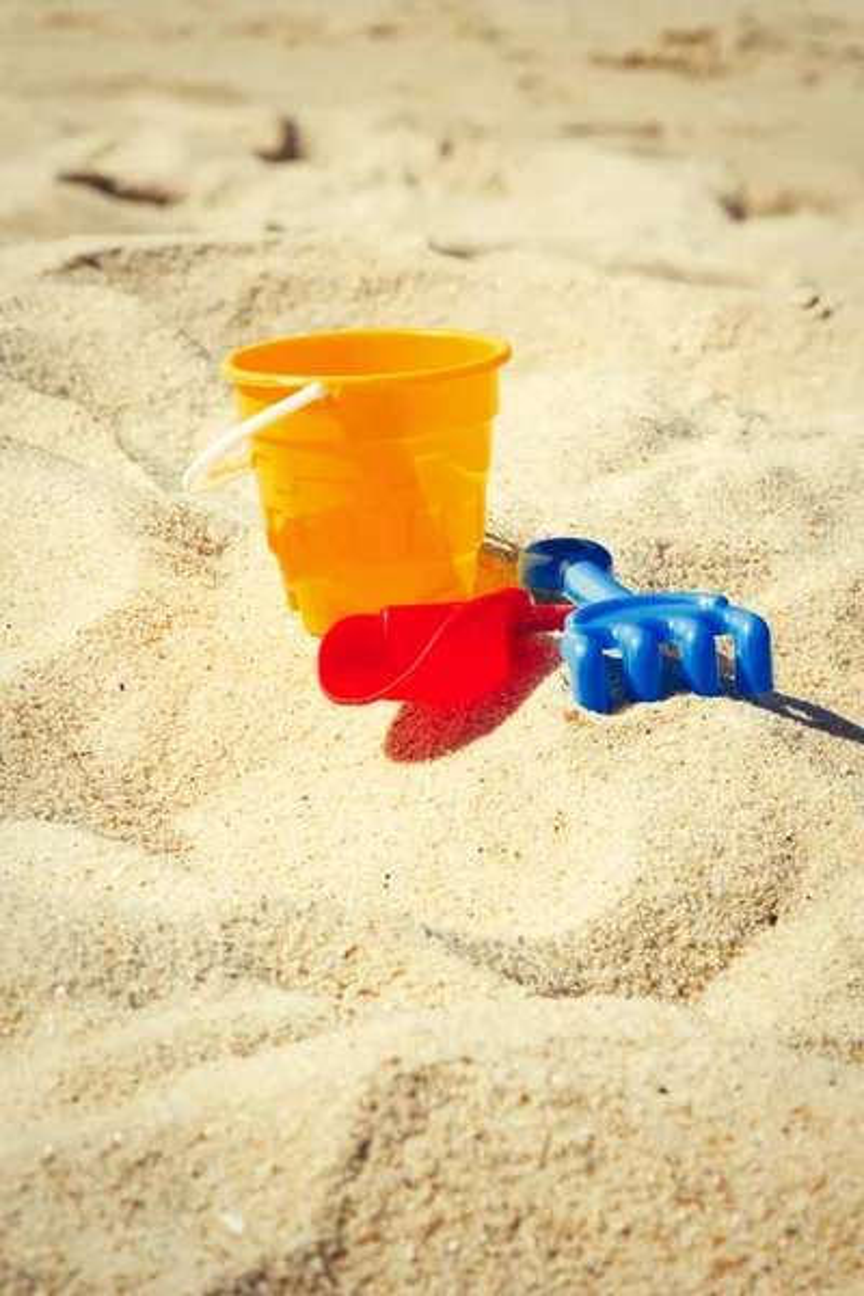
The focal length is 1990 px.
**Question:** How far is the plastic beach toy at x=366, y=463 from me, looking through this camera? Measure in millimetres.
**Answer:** Depth: 1134 millimetres.

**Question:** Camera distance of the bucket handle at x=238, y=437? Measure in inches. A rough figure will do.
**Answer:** 43 inches from the camera.

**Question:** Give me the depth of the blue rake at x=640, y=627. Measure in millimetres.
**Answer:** I'd say 1095 millimetres.

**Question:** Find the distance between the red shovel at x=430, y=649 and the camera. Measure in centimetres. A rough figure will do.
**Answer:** I'd estimate 110 centimetres.

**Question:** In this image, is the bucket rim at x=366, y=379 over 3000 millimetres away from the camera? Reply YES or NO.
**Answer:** NO

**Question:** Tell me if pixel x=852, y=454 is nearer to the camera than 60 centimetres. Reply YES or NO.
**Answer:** NO

